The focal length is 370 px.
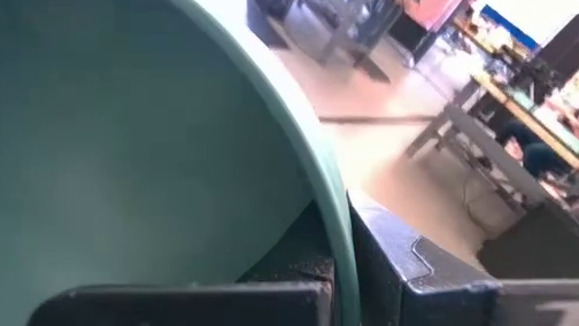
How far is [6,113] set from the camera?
131 millimetres

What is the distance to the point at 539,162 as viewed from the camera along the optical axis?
2342 mm

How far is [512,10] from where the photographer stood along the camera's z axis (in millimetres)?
4316

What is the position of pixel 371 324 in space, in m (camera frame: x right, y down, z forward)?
(0.017, 0.034, 0.078)

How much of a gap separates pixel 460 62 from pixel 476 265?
332.1 cm

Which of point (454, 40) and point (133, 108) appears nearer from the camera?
point (133, 108)

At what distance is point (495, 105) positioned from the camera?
2.568 m

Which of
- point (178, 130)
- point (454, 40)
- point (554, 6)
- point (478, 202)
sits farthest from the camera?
point (454, 40)

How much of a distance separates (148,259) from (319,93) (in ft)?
9.762

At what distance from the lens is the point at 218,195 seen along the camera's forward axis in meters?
0.131

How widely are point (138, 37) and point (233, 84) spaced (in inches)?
1.26

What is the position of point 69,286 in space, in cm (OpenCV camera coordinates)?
(-8.4, 4.7, 15.0)

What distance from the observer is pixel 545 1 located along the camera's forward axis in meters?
4.039

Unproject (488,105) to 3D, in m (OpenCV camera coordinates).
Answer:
(1.454, -0.422, 2.609)

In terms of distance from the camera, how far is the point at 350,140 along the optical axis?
275.7 cm

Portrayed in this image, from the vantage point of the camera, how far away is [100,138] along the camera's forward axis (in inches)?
5.32

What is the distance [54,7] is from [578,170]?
2713 mm

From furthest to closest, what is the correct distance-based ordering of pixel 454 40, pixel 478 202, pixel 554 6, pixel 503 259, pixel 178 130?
pixel 454 40, pixel 554 6, pixel 478 202, pixel 503 259, pixel 178 130

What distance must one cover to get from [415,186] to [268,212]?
2.791 meters

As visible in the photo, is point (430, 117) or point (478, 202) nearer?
point (478, 202)

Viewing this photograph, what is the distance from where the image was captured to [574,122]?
223.6 cm

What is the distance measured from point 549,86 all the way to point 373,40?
5.857ft

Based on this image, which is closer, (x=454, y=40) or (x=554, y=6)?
(x=554, y=6)
